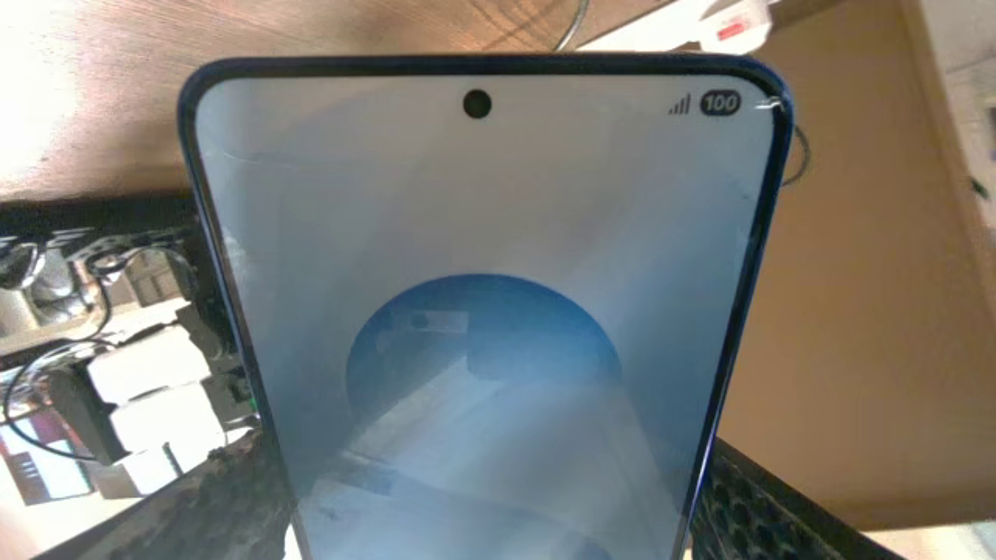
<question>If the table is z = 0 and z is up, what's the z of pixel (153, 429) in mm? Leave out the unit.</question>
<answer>195</answer>
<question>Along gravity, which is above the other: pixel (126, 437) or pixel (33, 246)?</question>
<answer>pixel (126, 437)</answer>
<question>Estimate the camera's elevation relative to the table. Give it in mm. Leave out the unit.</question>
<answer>128</answer>
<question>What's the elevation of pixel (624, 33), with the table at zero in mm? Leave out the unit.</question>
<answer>0</answer>
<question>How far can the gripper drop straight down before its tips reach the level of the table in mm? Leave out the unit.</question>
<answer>167</answer>
